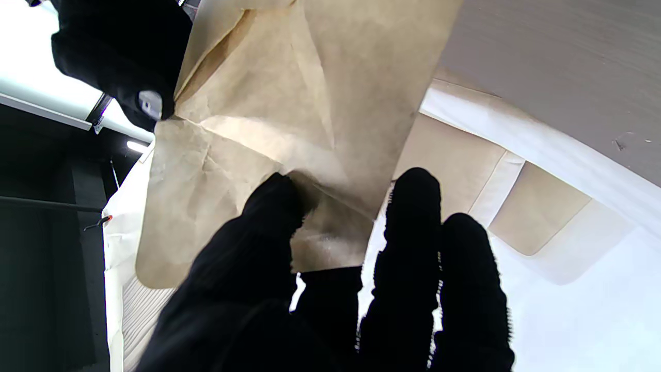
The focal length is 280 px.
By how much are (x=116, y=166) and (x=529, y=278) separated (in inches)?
165.29

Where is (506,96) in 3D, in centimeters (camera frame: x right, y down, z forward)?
(30.1, -15.3, 45.2)

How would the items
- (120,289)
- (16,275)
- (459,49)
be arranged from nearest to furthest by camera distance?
1. (459,49)
2. (120,289)
3. (16,275)

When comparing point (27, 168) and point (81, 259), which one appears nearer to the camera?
point (81, 259)

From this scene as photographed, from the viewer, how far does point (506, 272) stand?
1.263 ft

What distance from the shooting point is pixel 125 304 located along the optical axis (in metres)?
0.851

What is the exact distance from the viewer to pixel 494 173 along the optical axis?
1.431ft

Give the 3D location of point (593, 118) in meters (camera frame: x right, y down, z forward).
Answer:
(0.333, -0.088, 0.338)

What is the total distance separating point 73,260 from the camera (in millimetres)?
2231

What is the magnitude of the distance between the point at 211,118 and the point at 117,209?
4.400ft

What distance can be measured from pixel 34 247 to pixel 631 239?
11.433 ft

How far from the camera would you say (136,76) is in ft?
0.491

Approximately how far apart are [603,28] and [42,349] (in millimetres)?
3076

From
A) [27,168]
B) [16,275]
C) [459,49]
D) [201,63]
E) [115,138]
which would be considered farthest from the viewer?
[115,138]

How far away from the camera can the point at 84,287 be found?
207.6cm

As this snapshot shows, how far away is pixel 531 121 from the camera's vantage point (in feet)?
1.441

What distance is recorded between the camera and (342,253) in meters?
0.117

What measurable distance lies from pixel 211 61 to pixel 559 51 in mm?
363

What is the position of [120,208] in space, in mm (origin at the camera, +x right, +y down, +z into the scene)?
(-849, 75, 1195)

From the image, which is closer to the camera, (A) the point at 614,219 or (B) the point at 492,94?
(A) the point at 614,219

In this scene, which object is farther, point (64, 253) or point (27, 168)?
point (27, 168)

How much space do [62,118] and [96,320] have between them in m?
2.381

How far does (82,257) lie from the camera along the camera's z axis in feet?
7.200
